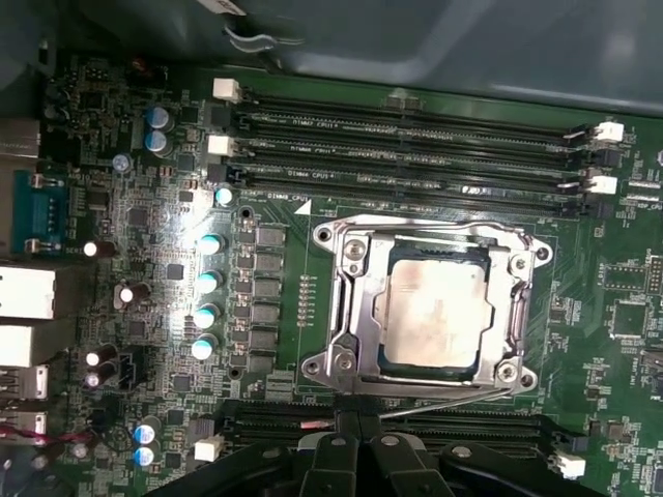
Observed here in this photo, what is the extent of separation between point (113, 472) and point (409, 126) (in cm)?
19.1

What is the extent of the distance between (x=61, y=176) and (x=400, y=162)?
0.14 m

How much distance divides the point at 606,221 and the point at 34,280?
226 millimetres

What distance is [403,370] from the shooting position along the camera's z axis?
0.567 feet

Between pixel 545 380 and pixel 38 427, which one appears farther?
pixel 545 380

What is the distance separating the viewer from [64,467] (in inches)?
6.68

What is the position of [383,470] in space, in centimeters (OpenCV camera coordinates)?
(1.2, 4.9, 9.3)

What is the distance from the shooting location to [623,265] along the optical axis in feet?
0.59

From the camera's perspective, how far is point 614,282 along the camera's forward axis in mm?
181

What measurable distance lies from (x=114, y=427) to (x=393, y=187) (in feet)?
0.50

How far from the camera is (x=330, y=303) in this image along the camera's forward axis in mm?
171

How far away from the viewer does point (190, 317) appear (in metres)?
0.17

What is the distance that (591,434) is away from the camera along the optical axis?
0.18 meters

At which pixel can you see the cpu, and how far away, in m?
[434,314], 0.168 m

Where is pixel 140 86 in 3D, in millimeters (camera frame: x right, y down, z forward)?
(-76, -67, 162)

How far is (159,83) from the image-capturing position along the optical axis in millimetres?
163

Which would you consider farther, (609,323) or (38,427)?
(609,323)
